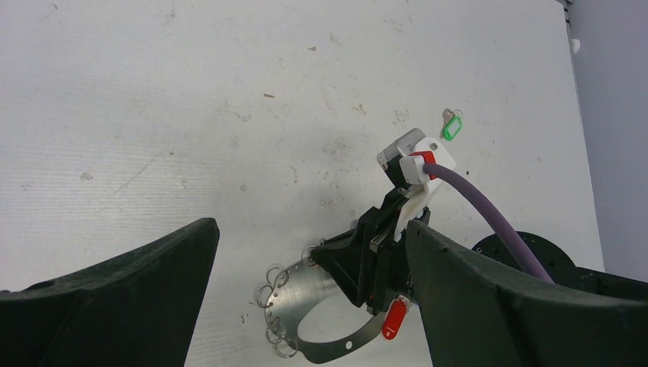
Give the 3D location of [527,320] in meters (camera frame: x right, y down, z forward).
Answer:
(0.038, 0.024, 0.060)

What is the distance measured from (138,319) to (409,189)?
0.190 metres

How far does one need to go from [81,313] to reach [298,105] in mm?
346

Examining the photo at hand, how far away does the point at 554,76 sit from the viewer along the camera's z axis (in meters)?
0.686

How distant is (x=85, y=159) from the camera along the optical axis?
284 mm

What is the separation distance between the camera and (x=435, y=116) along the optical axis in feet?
1.631

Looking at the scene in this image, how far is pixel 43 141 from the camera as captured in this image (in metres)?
0.272

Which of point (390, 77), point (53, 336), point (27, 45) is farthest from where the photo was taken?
point (390, 77)

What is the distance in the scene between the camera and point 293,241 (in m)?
0.362

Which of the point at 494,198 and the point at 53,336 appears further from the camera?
the point at 494,198

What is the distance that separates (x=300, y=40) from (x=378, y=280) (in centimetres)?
29.8

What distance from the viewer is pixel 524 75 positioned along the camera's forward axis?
634mm

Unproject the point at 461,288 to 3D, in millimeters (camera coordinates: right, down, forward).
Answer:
(38, 27, 89)

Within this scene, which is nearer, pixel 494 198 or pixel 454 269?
pixel 454 269

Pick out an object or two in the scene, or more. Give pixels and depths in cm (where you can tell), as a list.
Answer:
- ring (280, 277)
- red key (393, 319): 40.6 cm

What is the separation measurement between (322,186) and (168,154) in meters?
0.168

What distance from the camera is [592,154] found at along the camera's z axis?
749 mm

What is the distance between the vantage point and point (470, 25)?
22.65 inches
